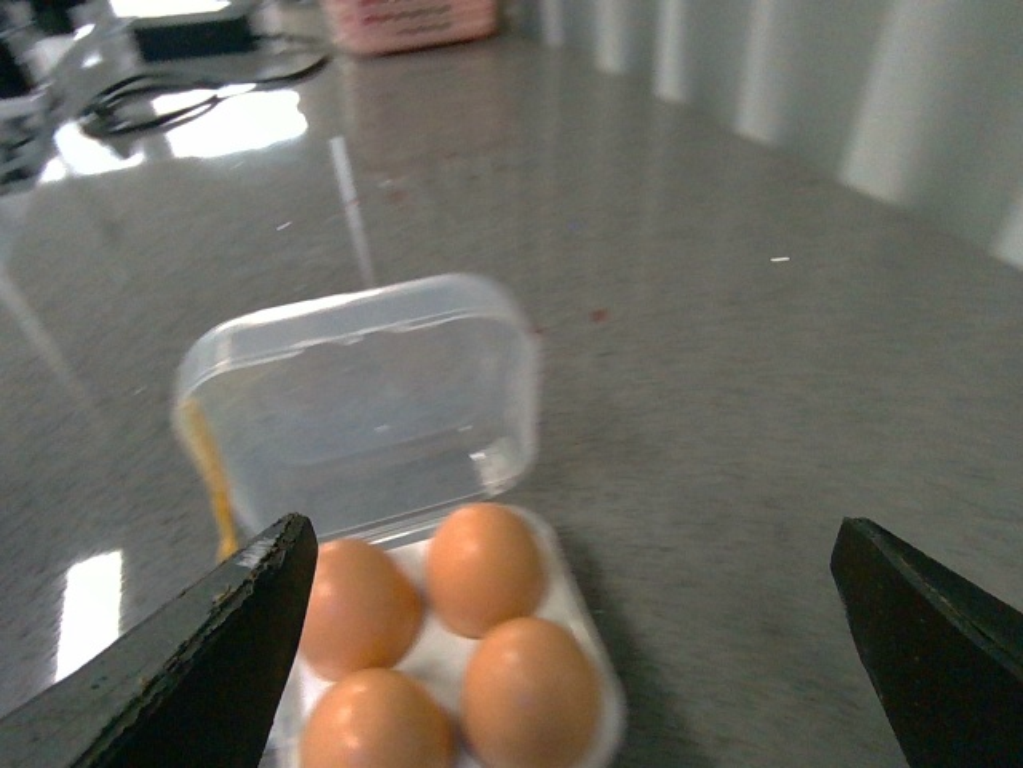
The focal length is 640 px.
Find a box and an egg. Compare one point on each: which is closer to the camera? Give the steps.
Box: at (584, 637), depth ≈ 19.5 cm
Egg: at (528, 692), depth ≈ 16.8 cm
Depths: 16.8 < 19.5
Answer: egg
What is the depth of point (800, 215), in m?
0.49
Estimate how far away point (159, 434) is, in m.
0.34
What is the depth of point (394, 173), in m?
0.59
